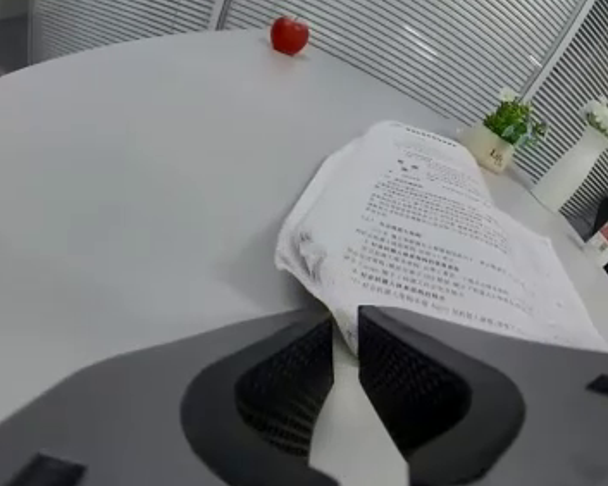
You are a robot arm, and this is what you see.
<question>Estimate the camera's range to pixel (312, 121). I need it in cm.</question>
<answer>27.8 cm</answer>
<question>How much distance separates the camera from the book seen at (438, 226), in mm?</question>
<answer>153 mm</answer>
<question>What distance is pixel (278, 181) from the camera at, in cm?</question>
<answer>18.7 cm</answer>
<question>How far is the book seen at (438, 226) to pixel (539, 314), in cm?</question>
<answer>13.8 cm</answer>
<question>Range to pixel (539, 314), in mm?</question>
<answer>172 mm</answer>
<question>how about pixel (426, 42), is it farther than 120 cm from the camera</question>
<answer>No</answer>
